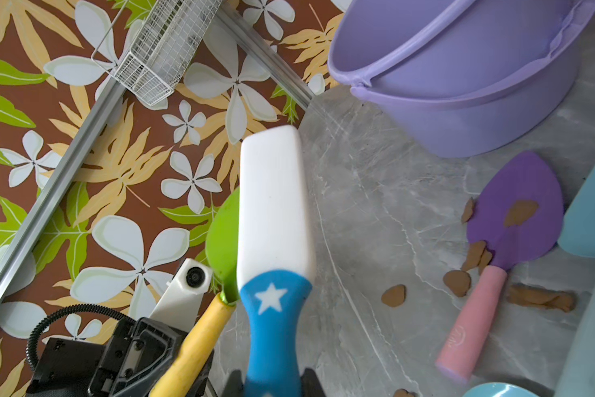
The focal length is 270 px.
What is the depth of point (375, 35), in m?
0.35
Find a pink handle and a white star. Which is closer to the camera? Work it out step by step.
Pink handle: pixel (460, 353), depth ~ 22.6 cm
White star: pixel (271, 296), depth ~ 10.1 cm
Compare the depths: 10.1 < 22.6
Answer: white star
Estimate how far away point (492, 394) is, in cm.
21.7
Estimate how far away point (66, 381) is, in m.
0.27
